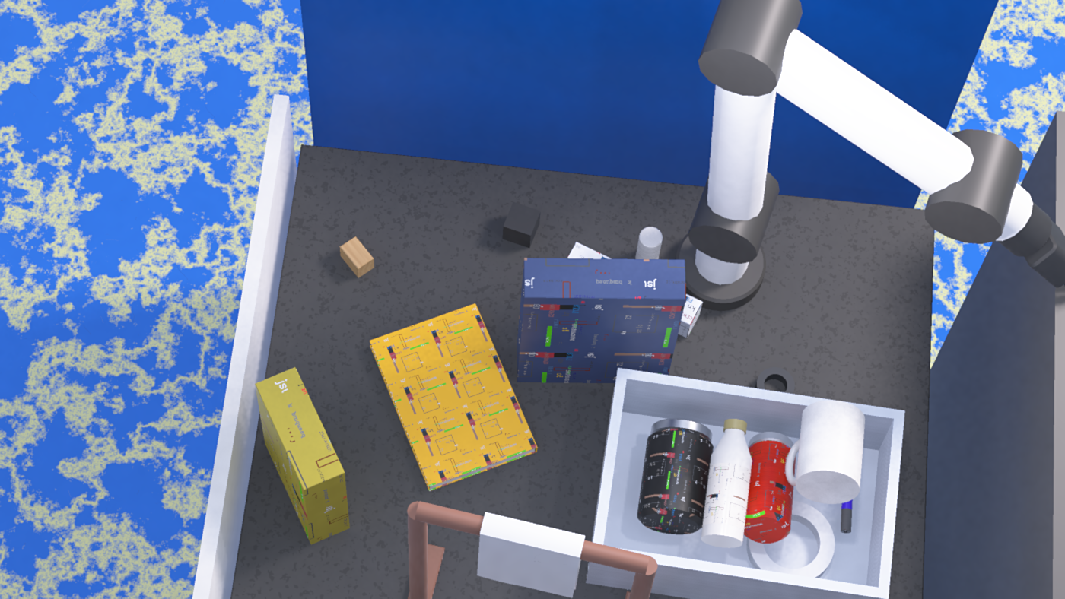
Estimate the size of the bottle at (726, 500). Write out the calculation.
Actual span: about 17.1 cm
Edges: (721, 547), (735, 418)
Span in pixels = sqrt((735 - 721)^2 + (547 - 418)^2) = 130 px
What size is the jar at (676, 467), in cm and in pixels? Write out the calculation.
Actual span: about 15.1 cm
Edges: (667, 532), (683, 419)
Span in pixels = sqrt((683 - 667)^2 + (532 - 419)^2) = 114 px
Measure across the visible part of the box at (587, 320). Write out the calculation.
Actual span: about 20.8 cm
Edges: (519, 320), (680, 321)
Span in pixels = sqrt((680 - 519)^2 + (321 - 320)^2) = 161 px
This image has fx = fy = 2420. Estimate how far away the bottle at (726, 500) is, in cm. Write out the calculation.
Depth = focal length * actual span / span in pixels = 2420 * 17.1 / 130 = 318.3 cm
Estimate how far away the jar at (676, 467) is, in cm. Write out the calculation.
Depth = focal length * actual span / span in pixels = 2420 * 15.1 / 114 = 320.5 cm
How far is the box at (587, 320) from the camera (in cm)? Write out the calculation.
Depth = focal length * actual span / span in pixels = 2420 * 20.8 / 161 = 312.6 cm
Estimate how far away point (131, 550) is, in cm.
400.7
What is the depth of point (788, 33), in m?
2.79
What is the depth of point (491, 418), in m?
3.26
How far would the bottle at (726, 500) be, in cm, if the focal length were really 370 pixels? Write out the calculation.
Depth = focal length * actual span / span in pixels = 370 * 17.1 / 130 = 48.7 cm
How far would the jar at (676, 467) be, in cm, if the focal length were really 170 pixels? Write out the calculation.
Depth = focal length * actual span / span in pixels = 170 * 15.1 / 114 = 22.5 cm
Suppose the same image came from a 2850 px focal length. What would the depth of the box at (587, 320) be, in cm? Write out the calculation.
Depth = focal length * actual span / span in pixels = 2850 * 20.8 / 161 = 368.2 cm
